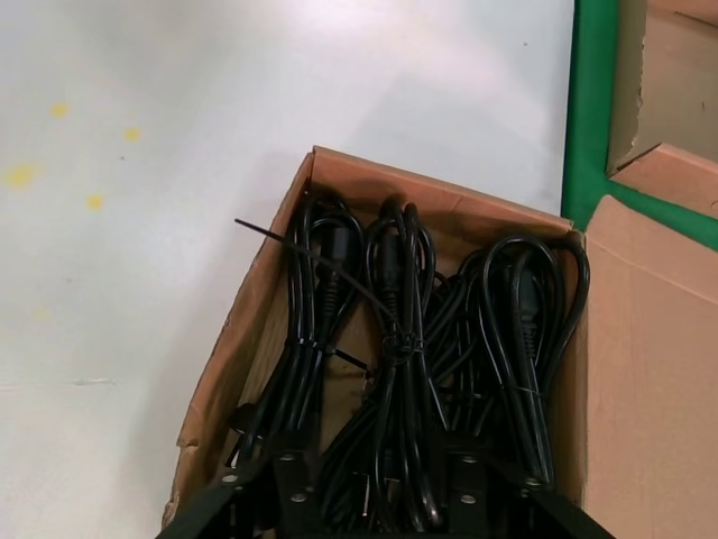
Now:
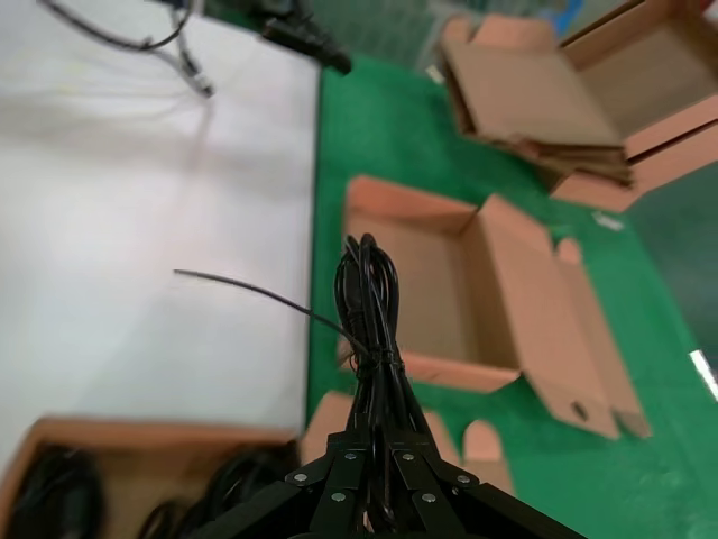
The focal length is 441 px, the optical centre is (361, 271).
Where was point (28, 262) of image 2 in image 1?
[280, 15]
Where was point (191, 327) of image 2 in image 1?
[437, 108]
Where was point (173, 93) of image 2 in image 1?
out of view
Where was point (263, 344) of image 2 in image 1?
[512, 140]
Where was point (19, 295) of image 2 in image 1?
[273, 47]
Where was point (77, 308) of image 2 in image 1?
[326, 68]
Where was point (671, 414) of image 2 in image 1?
out of view
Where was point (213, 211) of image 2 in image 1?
out of view
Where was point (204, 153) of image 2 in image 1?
out of view
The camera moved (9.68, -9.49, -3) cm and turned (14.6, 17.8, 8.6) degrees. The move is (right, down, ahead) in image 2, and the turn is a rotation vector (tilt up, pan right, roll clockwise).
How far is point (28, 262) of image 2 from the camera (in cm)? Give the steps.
Same point in image 1: (280, 15)
Lens distortion: small
With the camera's turn undone = (280, 15) rotated by (-14.6, -17.8, -8.6) degrees = (111, 153)
Parallax in y = 153 - 262 = -109 px
Pixels from centre = 153 - 271 = -118 px
Depth = (focal length × move down - pixels from centre × move ahead) / parallax = (441 × (-9.49) - (-118) × (-3)) / (-109) = (-4185.09 - 354) / (-109) = -4539.09 / (-109) = 41.6 cm
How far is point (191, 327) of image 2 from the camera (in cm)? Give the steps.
Same point in image 1: (437, 108)
Lens distortion: small
With the camera's turn undone = (437, 108) rotated by (-14.6, -17.8, -8.6) degrees = (283, 228)
Parallax in y = 228 - 327 = -99 px
Pixels from centre = 228 - 271 = -43 px
Depth = (focal length × move down - pixels from centre × move ahead) / parallax = (441 × (-9.49) - (-43) × (-3)) / (-99) = (-4185.09 - 129) / (-99) = -4314.09 / (-99) = 43.6 cm
